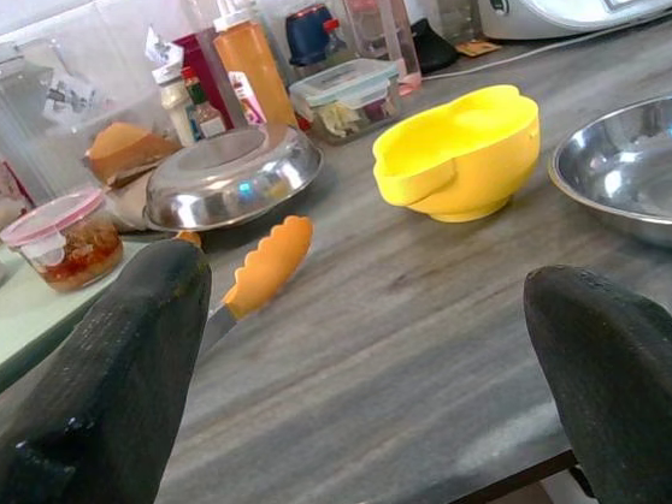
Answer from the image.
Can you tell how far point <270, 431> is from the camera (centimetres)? 22.2 centimetres
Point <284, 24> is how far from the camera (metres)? 0.716 metres
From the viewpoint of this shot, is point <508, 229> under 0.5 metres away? yes
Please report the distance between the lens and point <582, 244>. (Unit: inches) 10.0 inches
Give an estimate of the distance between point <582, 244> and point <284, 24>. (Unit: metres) 0.606 metres
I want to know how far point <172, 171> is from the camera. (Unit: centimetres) 44.8 centimetres
